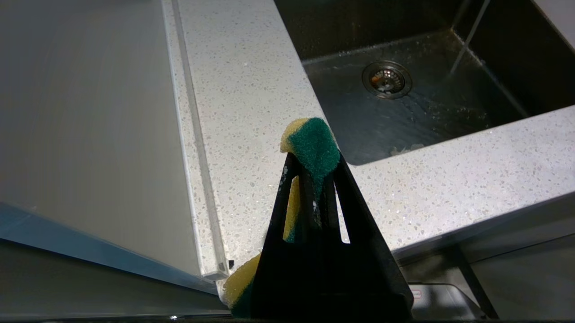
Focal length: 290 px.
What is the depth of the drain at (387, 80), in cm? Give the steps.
Real size ≈ 12.0 cm
Opposite edges: (362, 80), (411, 80)
Size in the image = 411 − 362 = 49 px
Distance from the camera = focal length × real size ÷ size in the image = 290 × 12.0 ÷ 49 = 71.0 cm
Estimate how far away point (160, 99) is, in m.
0.283
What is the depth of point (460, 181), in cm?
33.7
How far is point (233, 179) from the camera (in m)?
0.343
